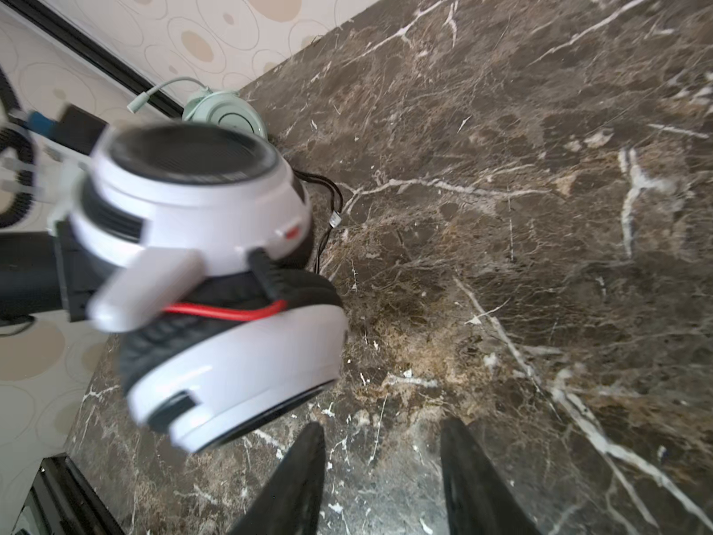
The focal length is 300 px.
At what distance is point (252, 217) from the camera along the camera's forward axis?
13.3cm

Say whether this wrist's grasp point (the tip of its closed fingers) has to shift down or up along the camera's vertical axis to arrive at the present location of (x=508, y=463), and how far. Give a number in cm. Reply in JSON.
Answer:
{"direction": "down", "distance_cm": 5.7}

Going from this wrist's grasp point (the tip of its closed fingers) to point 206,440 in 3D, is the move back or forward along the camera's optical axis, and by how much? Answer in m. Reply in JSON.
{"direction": "forward", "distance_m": 0.023}

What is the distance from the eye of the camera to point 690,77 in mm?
169

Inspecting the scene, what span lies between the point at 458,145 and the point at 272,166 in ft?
0.603

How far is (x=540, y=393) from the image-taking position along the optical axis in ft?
0.553

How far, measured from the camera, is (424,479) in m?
0.194

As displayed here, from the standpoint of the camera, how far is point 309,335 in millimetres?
128

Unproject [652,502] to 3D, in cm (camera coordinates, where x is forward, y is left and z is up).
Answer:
(12.8, -13.8, -10.3)

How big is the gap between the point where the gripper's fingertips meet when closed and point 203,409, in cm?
6.5

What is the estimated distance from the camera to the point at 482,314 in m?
0.203

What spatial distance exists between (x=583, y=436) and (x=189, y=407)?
0.189 metres

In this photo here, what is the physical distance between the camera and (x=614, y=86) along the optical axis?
7.69 inches

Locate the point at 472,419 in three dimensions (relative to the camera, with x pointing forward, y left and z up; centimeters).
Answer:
(18.7, -7.5, -9.1)

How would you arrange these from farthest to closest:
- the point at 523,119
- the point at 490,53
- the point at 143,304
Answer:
1. the point at 490,53
2. the point at 523,119
3. the point at 143,304

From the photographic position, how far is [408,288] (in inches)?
9.73

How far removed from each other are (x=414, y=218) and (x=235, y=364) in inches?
7.71

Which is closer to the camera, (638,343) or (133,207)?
(133,207)

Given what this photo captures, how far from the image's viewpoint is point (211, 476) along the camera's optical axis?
1.058 feet

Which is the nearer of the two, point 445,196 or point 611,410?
point 611,410

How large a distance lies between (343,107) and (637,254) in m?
0.356

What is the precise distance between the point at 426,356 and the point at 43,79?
0.870m

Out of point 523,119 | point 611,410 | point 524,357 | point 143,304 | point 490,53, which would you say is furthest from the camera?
point 490,53

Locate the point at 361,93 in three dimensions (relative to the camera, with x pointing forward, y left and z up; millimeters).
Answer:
(386, -8, 211)

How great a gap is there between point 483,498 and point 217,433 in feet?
0.313

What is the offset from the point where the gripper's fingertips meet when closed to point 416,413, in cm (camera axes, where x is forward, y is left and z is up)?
(11.6, -3.6, -4.7)
